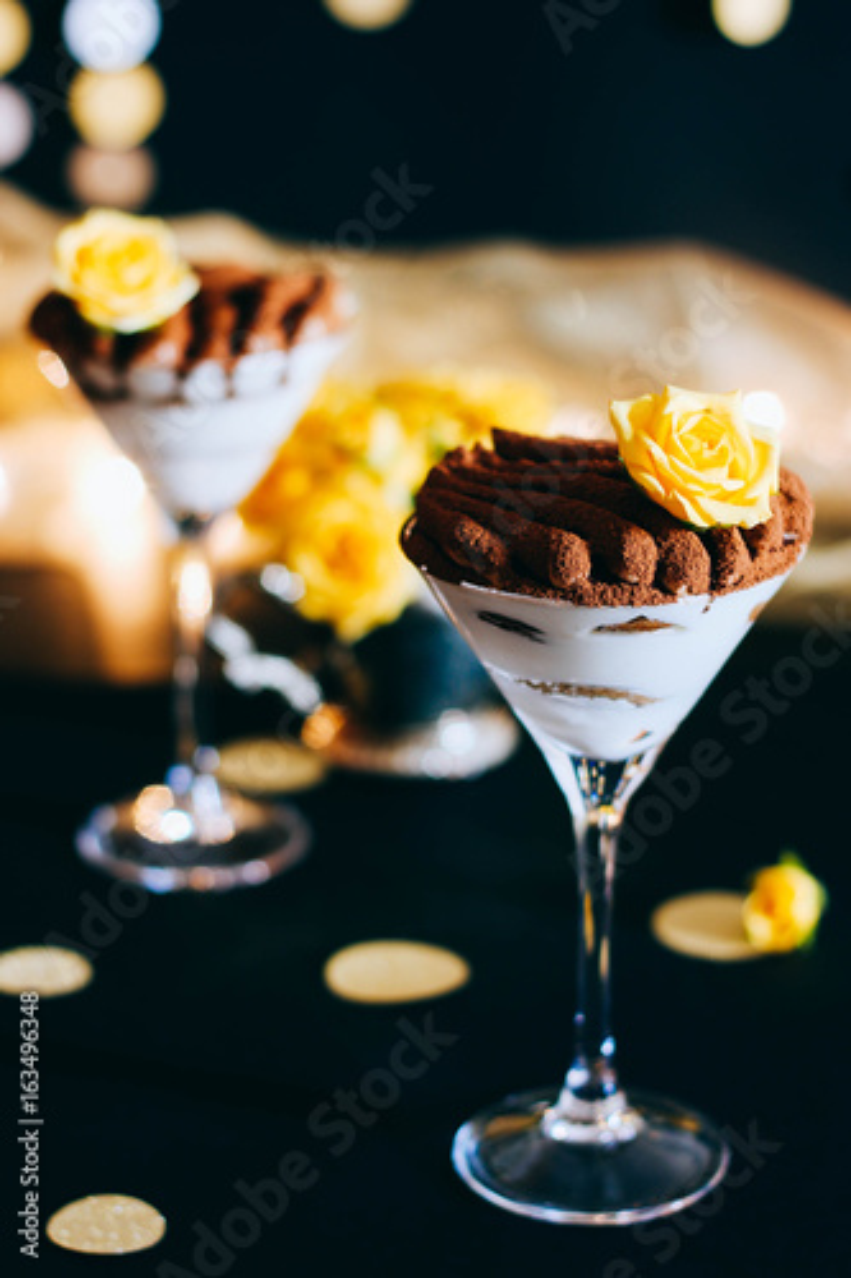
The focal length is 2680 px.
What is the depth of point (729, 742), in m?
0.889
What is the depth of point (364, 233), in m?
1.141
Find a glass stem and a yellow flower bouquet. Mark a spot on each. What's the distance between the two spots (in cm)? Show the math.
Glass stem: pixel (596, 913), depth ≈ 67.8 cm
Yellow flower bouquet: pixel (371, 486), depth ≈ 87.5 cm
Difference across the image ≈ 13.4 cm
Depth difference = 87.5 − 67.8 = 19.7 cm
Straight-line distance = √(difference across the image² + depth difference²) = √(13.4² + 19.7²) = 23.8 cm
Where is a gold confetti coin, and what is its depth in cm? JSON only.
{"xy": [394, 972], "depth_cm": 74.8}
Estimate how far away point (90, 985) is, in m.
0.746
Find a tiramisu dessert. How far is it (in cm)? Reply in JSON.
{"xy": [604, 709], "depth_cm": 63.5}
